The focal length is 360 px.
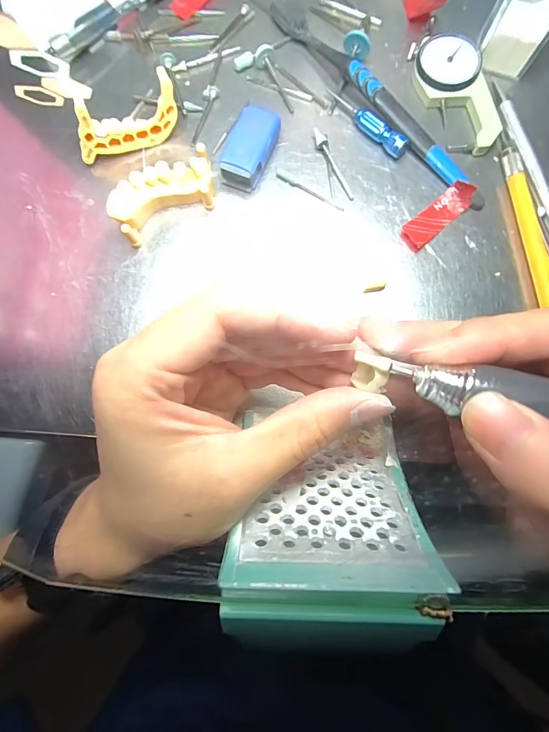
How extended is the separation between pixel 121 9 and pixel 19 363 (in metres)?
0.232

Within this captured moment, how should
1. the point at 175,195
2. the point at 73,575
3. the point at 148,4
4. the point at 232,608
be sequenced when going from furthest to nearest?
the point at 148,4 > the point at 175,195 > the point at 73,575 > the point at 232,608

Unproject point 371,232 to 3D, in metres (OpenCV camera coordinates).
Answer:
(0.056, -0.077, 0.207)

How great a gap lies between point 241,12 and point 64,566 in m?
0.330

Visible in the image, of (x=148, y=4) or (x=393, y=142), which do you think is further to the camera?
(x=148, y=4)

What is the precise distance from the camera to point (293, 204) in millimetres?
213

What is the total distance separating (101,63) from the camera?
0.243 m

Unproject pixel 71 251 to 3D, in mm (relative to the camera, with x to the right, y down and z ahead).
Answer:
(-117, -66, 207)

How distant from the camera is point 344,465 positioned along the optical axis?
16.8cm

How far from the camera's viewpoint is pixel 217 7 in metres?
0.237

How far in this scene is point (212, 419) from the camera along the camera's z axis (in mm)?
128

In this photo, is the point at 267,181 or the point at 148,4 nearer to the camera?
the point at 267,181

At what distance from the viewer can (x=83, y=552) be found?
0.476 feet

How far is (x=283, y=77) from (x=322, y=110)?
34mm

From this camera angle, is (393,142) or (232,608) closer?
(232,608)

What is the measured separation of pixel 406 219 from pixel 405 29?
5.36 inches

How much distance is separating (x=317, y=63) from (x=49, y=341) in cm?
23.8

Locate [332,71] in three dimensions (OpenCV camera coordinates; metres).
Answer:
(0.037, -0.187, 0.227)

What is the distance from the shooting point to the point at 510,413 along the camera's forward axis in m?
0.100

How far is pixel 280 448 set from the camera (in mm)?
122

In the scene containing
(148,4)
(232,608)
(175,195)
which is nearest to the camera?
(232,608)

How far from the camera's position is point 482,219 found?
0.209 m

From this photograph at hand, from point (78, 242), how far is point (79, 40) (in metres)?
0.131
